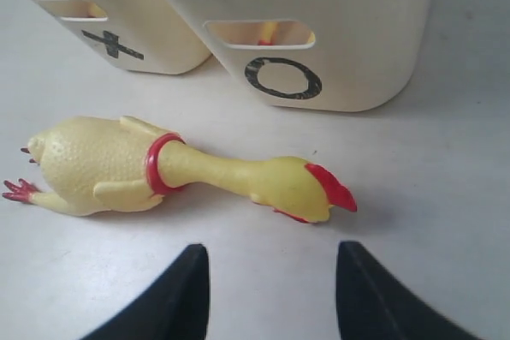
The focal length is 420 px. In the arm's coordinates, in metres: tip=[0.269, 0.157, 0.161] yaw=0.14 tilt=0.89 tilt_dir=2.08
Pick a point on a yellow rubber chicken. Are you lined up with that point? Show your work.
Yellow rubber chicken: at (267, 34)
Spot straight below the gripper: (378, 328)
Offset right in the image ≈ -0.070 m
Offset up in the image ≈ 0.244 m
Image right, in the arm's axes = (cos(yaw), sin(yaw)) = (cos(0.14), sin(0.14)) = (0.990, 0.140)
Image up, in the arm's axes = (-sin(yaw), cos(yaw)) = (-0.140, 0.990)
Move = offset right · image right + offset up · image up = -0.070 · (0.990, 0.140) + 0.244 · (-0.140, 0.990) = (-0.103, 0.232) m
New position = tip + move = (0.269, 0.157) + (-0.103, 0.232) = (0.166, 0.389) m
Distance to move = √((-0.103)² + 0.232²) = 0.254 m
Lined up (within 0.02 m)? 0.254 ≥ 0.02, so no
